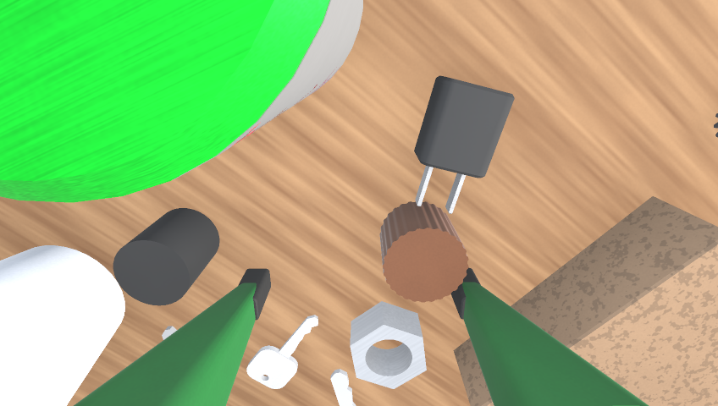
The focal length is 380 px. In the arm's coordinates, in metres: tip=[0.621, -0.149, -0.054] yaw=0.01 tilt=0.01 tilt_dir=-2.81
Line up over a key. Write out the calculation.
Key: pixel (279, 359)
Where the gripper would land: (359, 263)
Gap right in the image ≈ -0.040 m
Gap up in the image ≈ -0.052 m
Image right, in the arm's axes = (cos(yaw), sin(yaw)) = (cos(0.01), sin(0.01)) = (1.000, 0.010)
Image up, in the arm's axes = (-sin(yaw), cos(yaw)) = (-0.010, 1.000)
Move = gap right * image right + gap up * image up = -0.040 * (1.000, 0.010) + (-0.052) * (-0.010, 1.000) = (-0.039, -0.052) m
Goal = tip + move = (0.621, -0.149) + (-0.039, -0.052) = (0.582, -0.201) m
Distance to move = sqrt((-0.039)^2 + (-0.052)^2) = 0.065 m
Lined up already (within 0.02 m)? 0.065 >= 0.02, so no
